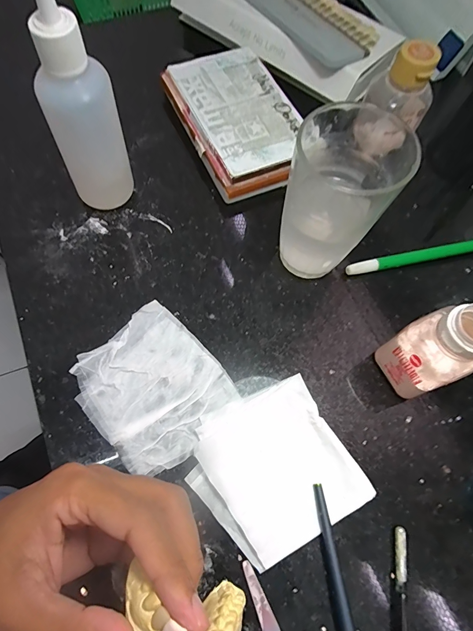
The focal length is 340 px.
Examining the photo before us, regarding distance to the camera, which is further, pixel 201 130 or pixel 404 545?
pixel 201 130

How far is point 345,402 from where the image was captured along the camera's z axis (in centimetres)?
23.6

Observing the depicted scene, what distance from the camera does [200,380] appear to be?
0.233m

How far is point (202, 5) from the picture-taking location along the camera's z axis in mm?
392

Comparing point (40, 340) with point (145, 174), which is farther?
point (145, 174)

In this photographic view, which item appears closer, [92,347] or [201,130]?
[92,347]

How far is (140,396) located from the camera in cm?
22.2

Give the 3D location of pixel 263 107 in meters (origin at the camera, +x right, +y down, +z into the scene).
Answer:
(0.020, -0.173, 0.336)

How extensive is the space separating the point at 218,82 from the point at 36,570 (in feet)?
1.272

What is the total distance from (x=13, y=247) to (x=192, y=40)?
0.314 metres

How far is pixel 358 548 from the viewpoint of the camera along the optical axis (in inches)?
7.55

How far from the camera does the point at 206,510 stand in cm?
19.3

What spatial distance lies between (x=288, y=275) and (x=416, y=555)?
0.206 metres

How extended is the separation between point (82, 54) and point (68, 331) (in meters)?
0.164

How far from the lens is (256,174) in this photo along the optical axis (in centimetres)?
30.0

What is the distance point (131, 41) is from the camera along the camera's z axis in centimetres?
40.2

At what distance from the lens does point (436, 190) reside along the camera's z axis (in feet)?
1.625

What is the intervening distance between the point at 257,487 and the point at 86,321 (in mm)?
168

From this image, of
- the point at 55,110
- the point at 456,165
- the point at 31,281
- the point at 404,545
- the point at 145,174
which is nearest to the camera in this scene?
the point at 404,545

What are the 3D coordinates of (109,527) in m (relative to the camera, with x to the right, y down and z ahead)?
(-0.052, 0.088, 0.122)

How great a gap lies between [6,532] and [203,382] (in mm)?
139

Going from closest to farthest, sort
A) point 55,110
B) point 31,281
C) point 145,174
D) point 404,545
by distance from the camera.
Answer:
point 404,545 → point 55,110 → point 31,281 → point 145,174

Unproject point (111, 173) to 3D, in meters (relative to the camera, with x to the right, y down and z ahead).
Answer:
(-0.098, -0.104, 0.274)
